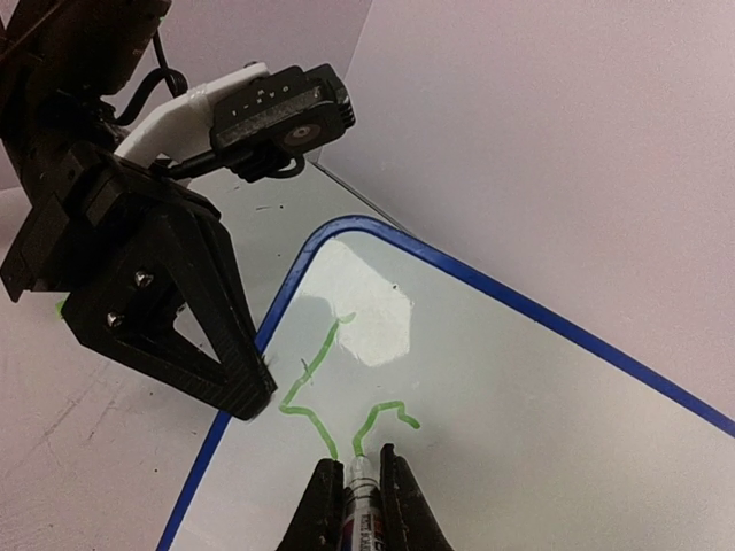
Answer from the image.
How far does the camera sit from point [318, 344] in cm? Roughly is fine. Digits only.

14

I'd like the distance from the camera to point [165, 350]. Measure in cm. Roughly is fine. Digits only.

14

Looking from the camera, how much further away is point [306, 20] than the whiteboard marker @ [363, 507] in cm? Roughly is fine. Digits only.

49

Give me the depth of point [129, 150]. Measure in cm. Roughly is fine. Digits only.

13

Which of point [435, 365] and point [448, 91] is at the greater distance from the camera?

point [448, 91]

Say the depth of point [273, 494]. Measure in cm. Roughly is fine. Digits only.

13

